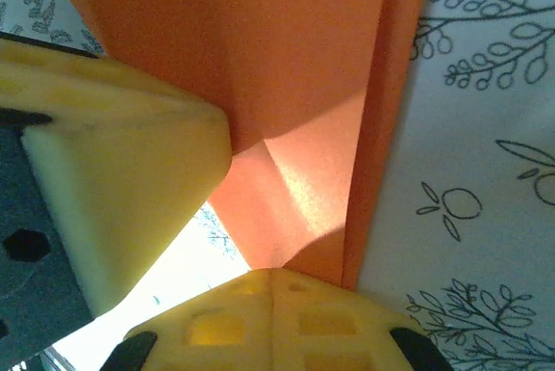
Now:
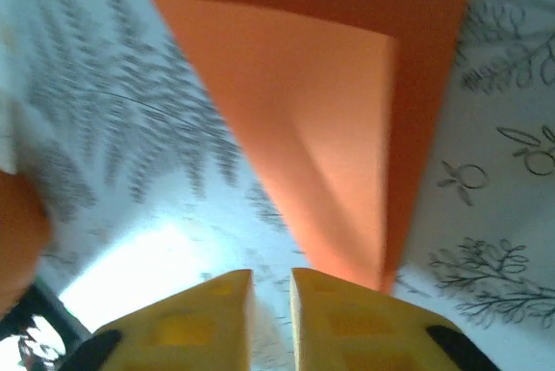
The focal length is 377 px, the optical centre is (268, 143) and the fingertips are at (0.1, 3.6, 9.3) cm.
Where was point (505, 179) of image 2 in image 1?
[507, 209]
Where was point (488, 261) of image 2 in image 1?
[481, 310]
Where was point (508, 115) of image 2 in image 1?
[513, 122]
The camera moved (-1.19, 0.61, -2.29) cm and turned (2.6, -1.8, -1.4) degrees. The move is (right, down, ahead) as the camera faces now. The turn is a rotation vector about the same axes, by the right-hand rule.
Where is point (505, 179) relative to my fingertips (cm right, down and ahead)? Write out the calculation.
Same point in image 1: (507, 209)
Lens distortion: small
With the camera's turn undone = (507, 209) rotated by (-2.6, 1.8, 1.4) degrees = (524, 235)
Disparity in y = 235 - 179 = 56 px
Pixels from centre = 235 - 143 = 92 px
Depth = (focal length * move down - pixels from centre * move ahead) / disparity = (377 * 0.61 - 92 * (-2.29)) / 56 = (229.97 - (-210.68)) / 56 = 440.65 / 56 = 7.9 cm
Right of the camera = (x - centre x) * depth / focal length = (505 - 268) * 7.9 / 377 = 5.0 cm
Down from the camera = (y - centre y) * depth / focal length = (179 - 143) * 7.9 / 377 = 0.8 cm
Offset = (right, down, depth) - fingertips = (5.0, 0.8, 7.9) - (0.1, 3.6, 9.3) = (4.9, -2.8, -1.4) cm
If I closed now, would that point be between the fingertips? no
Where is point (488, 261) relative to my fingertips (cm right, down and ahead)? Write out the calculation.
Same point in image 1: (481, 310)
Lens distortion: small
With the camera's turn undone = (481, 310) rotated by (-2.6, 1.8, 1.4) degrees = (497, 340)
Disparity in y = 340 - 261 = 79 px
Pixels from centre = 340 - 143 = 197 px
Depth = (focal length * move down - pixels from centre * move ahead) / disparity = (377 * 0.61 - 197 * (-2.29)) / 79 = (229.97 - (-451.13)) / 79 = 681.1 / 79 = 8.6 cm
Right of the camera = (x - centre x) * depth / focal length = (488 - 268) * 8.6 / 377 = 5.0 cm
Down from the camera = (y - centre y) * depth / focal length = (261 - 143) * 8.6 / 377 = 2.7 cm
Offset = (right, down, depth) - fingertips = (5.0, 2.7, 8.6) - (0.1, 3.6, 9.3) = (4.9, -0.9, -0.7) cm
If I closed now, would that point be between the fingertips? maybe
